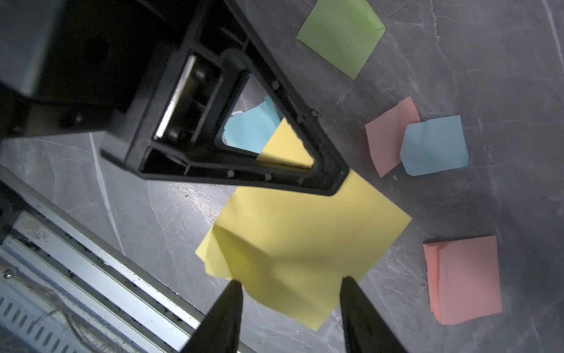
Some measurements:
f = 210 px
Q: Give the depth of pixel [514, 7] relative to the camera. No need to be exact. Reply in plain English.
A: The distance between the lens and pixel [514, 7] is 20 centimeters.
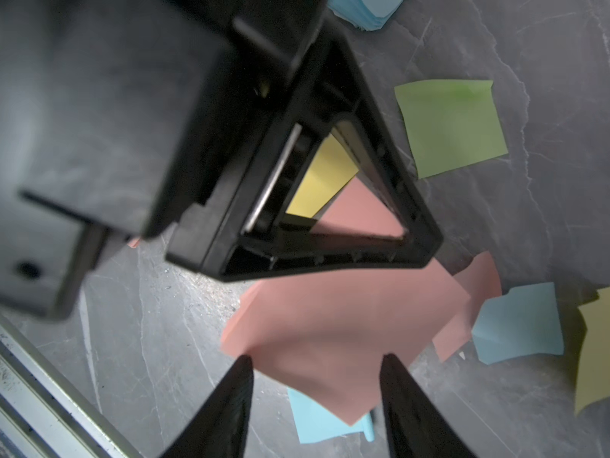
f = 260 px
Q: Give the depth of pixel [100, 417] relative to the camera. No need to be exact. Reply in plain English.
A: The distance between the lens and pixel [100, 417] is 22 centimeters.
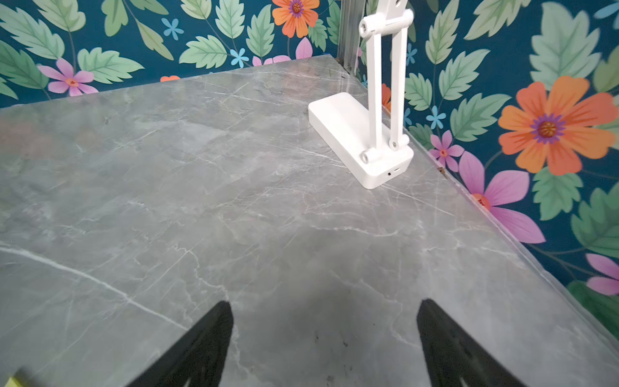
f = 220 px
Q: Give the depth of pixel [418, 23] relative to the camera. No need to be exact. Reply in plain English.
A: The distance between the lens and pixel [418, 23] is 32 centimeters.
